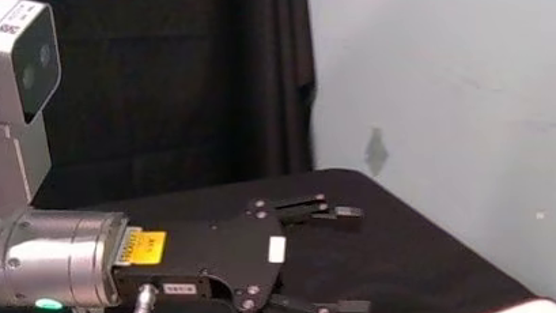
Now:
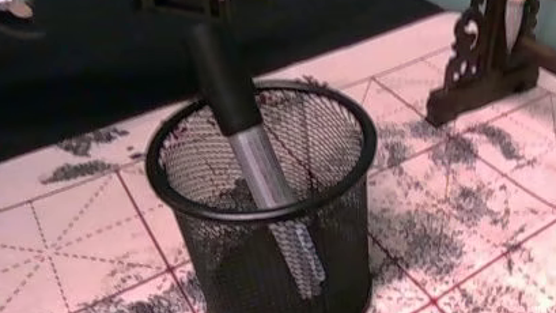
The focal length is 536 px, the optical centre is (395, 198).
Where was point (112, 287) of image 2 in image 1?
out of view
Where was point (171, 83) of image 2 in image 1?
out of view
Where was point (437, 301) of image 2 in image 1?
out of view
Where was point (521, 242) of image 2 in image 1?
out of view
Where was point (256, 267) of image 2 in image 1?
out of view
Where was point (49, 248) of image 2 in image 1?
out of view
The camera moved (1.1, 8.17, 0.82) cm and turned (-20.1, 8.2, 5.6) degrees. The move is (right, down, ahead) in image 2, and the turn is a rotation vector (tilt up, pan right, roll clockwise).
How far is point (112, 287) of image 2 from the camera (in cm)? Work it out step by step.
Match in image 1: out of view, so can't triangulate
Estimated depth ≈ 26.9 cm
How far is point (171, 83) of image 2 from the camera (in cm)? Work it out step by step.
Match in image 1: out of view, so can't triangulate
Estimated depth ≈ 40.6 cm
